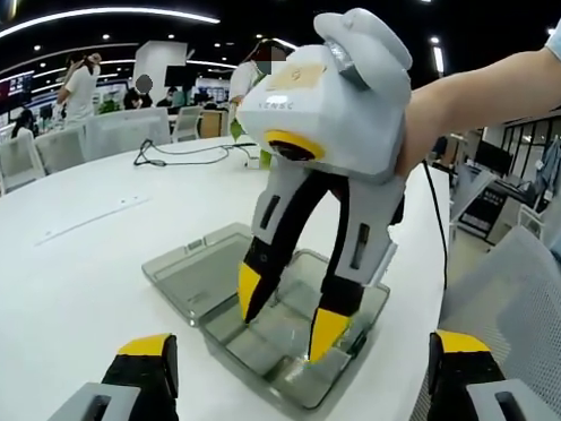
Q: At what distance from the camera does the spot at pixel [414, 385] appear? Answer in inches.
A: 6.2 inches
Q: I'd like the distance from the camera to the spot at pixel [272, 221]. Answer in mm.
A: 163 millimeters
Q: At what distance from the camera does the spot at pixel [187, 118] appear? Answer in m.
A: 2.604 meters
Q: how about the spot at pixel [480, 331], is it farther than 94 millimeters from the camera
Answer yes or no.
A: Yes
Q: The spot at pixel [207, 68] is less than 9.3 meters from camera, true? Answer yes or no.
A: Yes
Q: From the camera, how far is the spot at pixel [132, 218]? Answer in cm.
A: 38.8 centimeters
